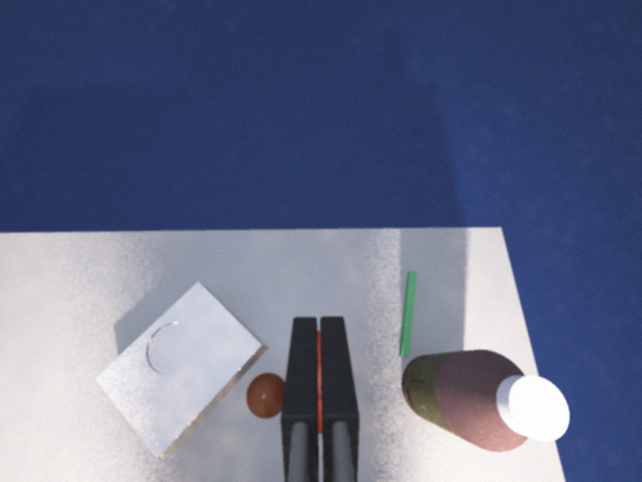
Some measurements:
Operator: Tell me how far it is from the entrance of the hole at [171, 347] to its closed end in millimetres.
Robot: 4 millimeters
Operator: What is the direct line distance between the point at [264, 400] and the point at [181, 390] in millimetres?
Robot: 76 millimeters
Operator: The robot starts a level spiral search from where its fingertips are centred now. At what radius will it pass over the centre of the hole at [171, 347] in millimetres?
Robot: 142 millimeters
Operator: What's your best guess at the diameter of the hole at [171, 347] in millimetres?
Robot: 47 millimeters
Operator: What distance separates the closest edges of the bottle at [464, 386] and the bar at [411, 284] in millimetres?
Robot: 6 millimeters
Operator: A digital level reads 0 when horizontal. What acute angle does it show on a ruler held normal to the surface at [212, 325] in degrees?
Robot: 90 deg
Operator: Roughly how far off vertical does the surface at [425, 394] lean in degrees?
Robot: 0 deg
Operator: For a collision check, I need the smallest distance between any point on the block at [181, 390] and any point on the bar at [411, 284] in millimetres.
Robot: 139 millimeters
